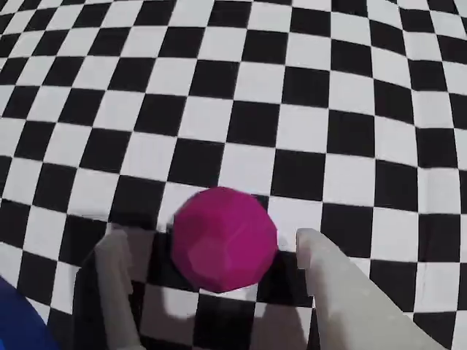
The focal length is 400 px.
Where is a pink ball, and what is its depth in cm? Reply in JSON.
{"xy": [224, 247], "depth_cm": 11.1}
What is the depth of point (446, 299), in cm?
13.4
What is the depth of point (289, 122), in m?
0.163
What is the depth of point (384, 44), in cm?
18.1
